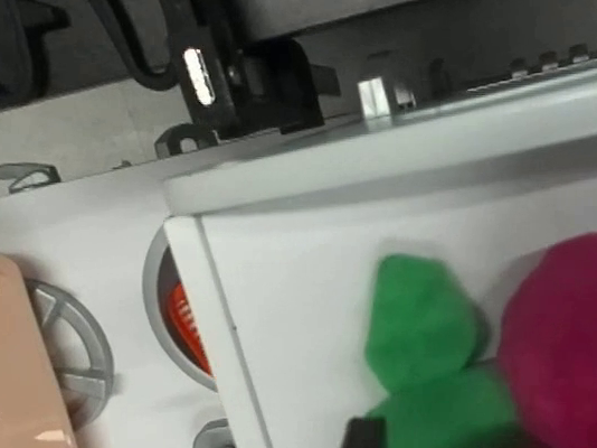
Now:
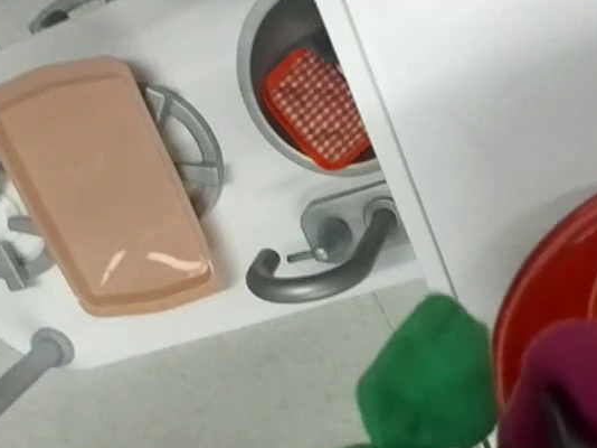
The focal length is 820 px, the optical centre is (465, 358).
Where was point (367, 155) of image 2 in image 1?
hidden
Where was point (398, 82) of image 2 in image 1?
[289, 431]
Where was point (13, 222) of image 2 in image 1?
out of view
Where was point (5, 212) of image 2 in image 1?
out of view
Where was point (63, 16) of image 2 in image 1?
out of view
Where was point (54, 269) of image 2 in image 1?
out of view
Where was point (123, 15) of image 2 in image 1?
[23, 209]
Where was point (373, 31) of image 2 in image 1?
[264, 373]
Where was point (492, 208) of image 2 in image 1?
out of view
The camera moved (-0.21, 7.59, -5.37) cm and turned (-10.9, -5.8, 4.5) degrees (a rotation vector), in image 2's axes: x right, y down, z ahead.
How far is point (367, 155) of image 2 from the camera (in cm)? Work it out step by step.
Match in image 1: hidden, so can't triangulate
Depth by eye: about 69.7 cm
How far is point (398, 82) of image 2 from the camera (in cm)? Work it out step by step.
Match in image 1: (289, 431)
Lens distortion: small
With the camera's turn undone = (289, 431) rotated by (10.9, 5.8, -4.5) degrees = (374, 285)
Disparity in y = 285 - 82 = 203 px
Pixels from centre = 285 - 358 = -73 px
Depth = (focal length * move down - pixels from centre * move ahead) / disparity = (820 * 7.59 - (-73) * (-5.37)) / 203 = (6223.8 - 392.01) / 203 = 5831.79 / 203 = 28.7 cm
